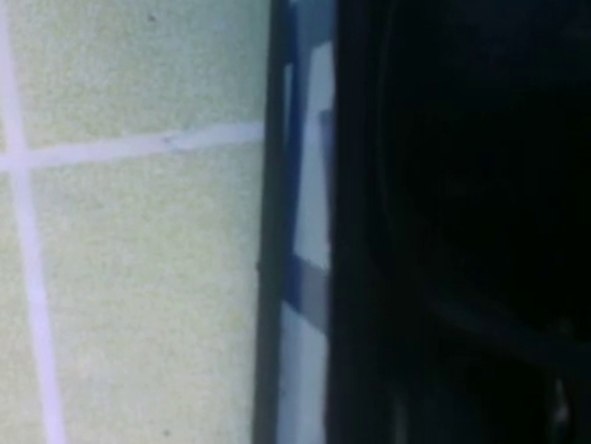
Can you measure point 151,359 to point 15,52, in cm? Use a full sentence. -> Between point 151,359 and point 15,52, the distance is 4.7 cm.
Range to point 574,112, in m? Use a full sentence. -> The distance between the lens and point 574,112 is 0.144 m.
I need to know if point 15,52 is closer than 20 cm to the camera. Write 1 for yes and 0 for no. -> 1
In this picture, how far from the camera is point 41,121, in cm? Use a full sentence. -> From the lens, point 41,121 is about 14.7 cm away.
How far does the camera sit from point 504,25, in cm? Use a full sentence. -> Measured from the camera, point 504,25 is 14.2 cm away.
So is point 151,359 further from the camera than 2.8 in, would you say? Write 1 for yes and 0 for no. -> 1
